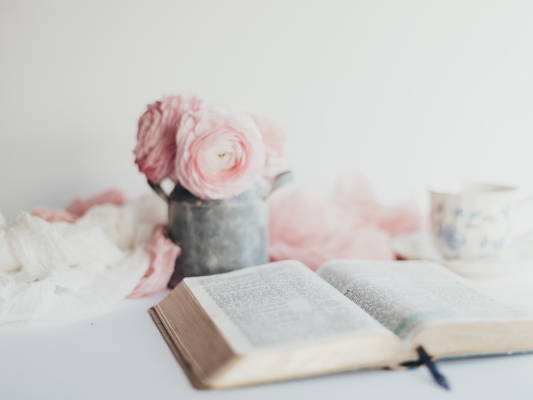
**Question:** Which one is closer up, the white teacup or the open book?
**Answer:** the open book

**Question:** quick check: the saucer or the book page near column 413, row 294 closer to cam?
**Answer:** the book page

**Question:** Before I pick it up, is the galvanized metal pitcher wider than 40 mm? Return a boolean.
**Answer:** true

